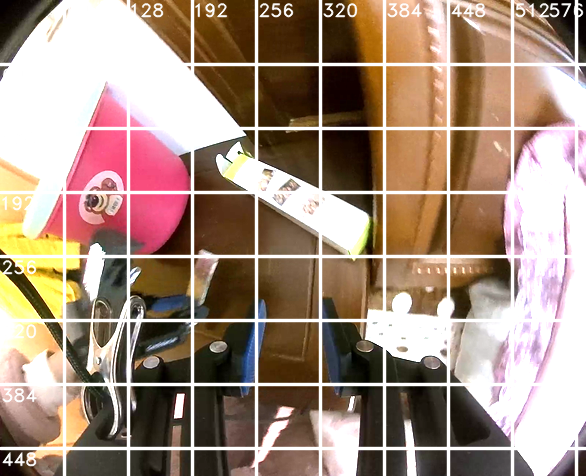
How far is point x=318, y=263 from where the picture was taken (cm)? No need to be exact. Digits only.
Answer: 25
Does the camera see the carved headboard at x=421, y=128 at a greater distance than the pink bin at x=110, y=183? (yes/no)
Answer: No
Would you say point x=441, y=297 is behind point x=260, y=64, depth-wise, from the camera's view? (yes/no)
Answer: Yes
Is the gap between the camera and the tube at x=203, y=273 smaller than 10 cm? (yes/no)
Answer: No
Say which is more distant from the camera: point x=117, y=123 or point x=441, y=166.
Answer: point x=117, y=123
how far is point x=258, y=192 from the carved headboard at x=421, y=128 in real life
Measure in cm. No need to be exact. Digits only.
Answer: 18
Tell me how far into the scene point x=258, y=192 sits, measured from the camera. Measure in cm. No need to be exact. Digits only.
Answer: 24
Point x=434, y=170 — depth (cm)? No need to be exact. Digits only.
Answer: 12
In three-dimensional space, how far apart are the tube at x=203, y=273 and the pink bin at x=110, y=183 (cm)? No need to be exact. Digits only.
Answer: 17
